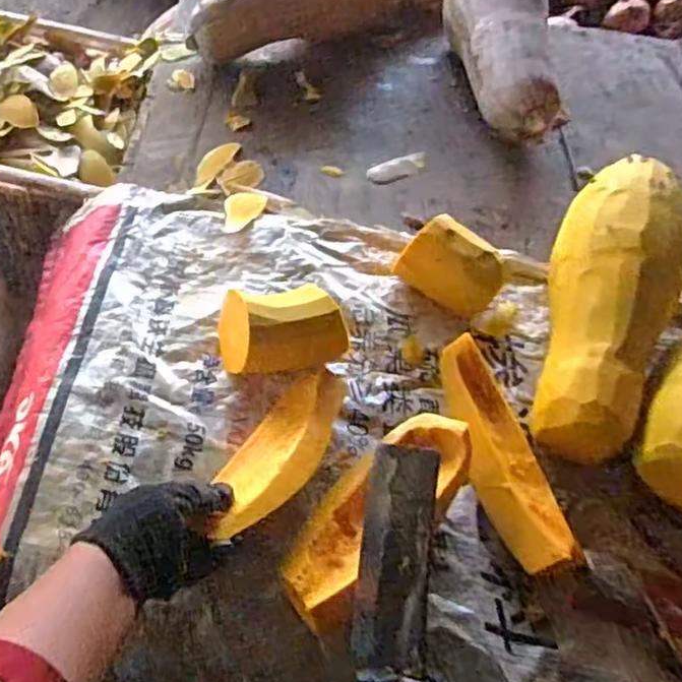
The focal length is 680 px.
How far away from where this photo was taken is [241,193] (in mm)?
778

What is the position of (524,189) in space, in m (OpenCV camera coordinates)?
(0.216, -0.191, 0.929)

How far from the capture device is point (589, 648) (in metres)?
0.60

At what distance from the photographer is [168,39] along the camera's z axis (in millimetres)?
974

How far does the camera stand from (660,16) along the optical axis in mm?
1862

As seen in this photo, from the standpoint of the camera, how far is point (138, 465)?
569 millimetres

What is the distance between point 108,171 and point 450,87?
0.50 metres

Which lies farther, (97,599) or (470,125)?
(470,125)

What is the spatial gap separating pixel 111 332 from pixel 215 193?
23.6cm

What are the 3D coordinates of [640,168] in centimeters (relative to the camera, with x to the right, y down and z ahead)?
(28.9, -17.6, 78.0)

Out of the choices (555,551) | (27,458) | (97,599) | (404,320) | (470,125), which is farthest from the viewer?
(470,125)

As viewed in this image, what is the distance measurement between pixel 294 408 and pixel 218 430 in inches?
2.92

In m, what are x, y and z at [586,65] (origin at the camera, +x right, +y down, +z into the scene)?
(0.373, -0.443, 1.208)

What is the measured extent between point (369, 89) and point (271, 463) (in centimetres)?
64.7

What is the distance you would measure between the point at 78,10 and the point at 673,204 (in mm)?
1403

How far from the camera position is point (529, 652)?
58.9 centimetres

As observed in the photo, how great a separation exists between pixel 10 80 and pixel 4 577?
2.353ft

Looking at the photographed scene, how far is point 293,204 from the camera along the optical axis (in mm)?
790

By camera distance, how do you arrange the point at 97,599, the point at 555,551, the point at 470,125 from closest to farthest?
1. the point at 97,599
2. the point at 555,551
3. the point at 470,125

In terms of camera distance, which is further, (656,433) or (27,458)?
(656,433)

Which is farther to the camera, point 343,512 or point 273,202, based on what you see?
point 273,202

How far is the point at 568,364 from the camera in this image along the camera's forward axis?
2.240 ft

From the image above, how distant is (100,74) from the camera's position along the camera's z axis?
95.0 cm
